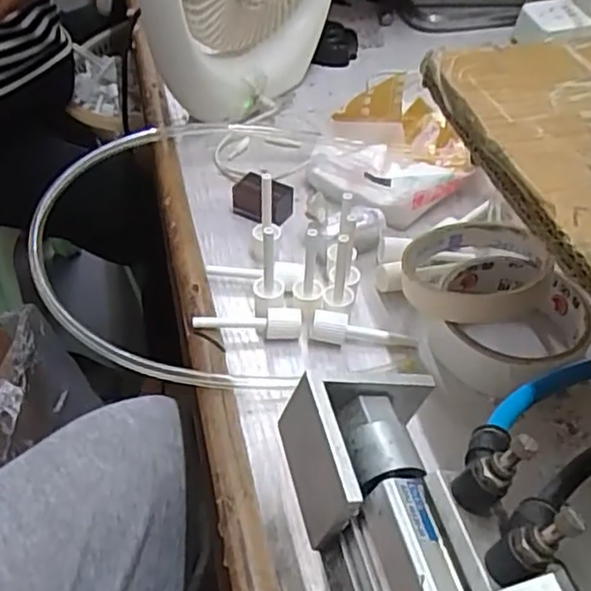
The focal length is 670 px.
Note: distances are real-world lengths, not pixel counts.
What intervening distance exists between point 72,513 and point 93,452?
0.132 ft

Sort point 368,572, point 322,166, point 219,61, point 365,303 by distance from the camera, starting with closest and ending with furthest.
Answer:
point 368,572 → point 365,303 → point 322,166 → point 219,61

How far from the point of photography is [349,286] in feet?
1.360

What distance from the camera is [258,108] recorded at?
0.577 m

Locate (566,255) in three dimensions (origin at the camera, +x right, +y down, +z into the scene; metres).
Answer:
(0.095, -0.013, 0.245)

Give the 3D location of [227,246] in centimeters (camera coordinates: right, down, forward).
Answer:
(-4.8, -3.3, 46.6)

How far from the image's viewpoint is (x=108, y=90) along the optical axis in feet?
3.208

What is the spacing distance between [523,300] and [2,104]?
0.712 m

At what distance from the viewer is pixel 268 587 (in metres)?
0.290

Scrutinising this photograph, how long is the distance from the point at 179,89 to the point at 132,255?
1.229ft

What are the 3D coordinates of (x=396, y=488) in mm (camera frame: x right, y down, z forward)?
(34, 66, 226)

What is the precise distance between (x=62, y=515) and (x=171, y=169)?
271mm

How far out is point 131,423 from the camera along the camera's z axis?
1.397ft

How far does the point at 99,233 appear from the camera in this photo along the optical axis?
0.891 metres

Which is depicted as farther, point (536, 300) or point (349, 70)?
point (349, 70)

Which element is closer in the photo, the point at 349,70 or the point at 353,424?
the point at 353,424

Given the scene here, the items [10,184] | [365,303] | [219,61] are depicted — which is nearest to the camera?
[365,303]

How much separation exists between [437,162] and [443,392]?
0.646 feet

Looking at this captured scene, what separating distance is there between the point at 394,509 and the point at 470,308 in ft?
0.585

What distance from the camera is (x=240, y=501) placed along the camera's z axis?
31.6 cm

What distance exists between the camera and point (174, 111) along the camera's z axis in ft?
1.958

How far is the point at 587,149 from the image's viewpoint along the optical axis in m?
0.288
